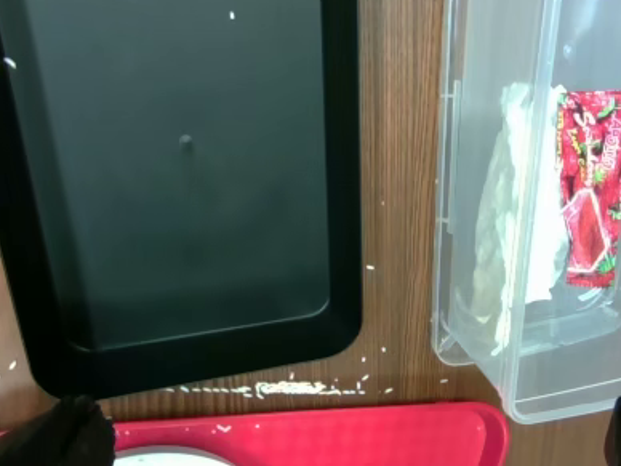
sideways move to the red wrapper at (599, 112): Right 0.16 meters.
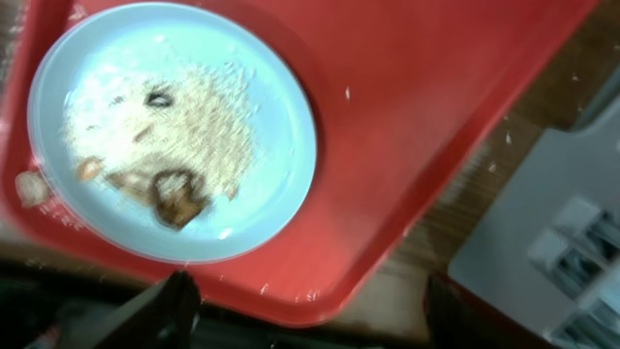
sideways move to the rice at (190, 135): Left 0.09 meters.
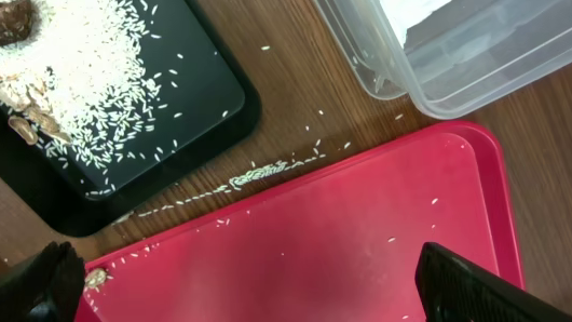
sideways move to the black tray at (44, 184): Left 0.16 meters.
